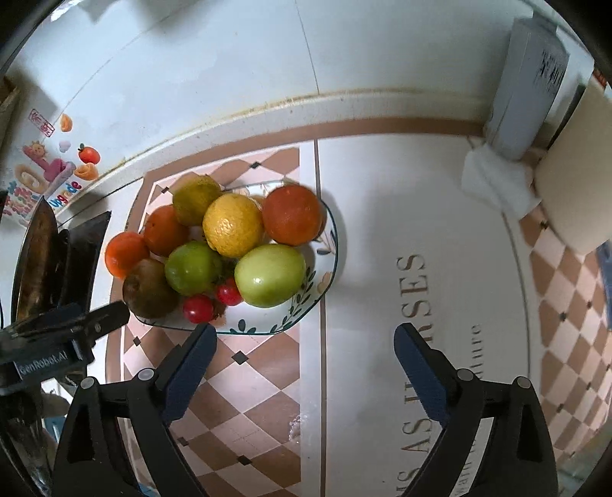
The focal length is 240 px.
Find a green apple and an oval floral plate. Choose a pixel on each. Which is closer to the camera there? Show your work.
Green apple: at (268, 275), depth ≈ 18.1 cm
Oval floral plate: at (243, 318), depth ≈ 21.4 cm
Depths: 18.1 < 21.4
Closer: green apple
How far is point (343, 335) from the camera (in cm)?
20.6
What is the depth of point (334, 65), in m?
0.220
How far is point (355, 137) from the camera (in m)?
0.282
